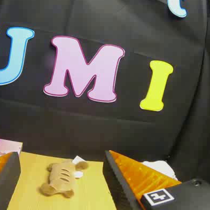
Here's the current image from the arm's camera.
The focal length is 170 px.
The direct distance between the surface at (81, 147) and the surface at (39, 183) works out to 35.7cm.
The camera is separated from the small tan plush toy at (58, 179) by 55.3cm.
From the surface at (145, 185) to the small tan plush toy at (58, 179) it is 54.5cm.
The distance separating the surface at (67, 60) and the surface at (112, 119) is roughly 41.3cm.
The estimated depth of the surface at (26, 70) from the camera is 75.7cm.
The estimated depth of the surface at (145, 185) from the camera is 9.9cm.
Seen from the camera, the surface at (81, 147) lies at a depth of 90.4cm.
Taking depth into account, the surface at (26, 70) and the surface at (182, 0) are 106.4cm apart.
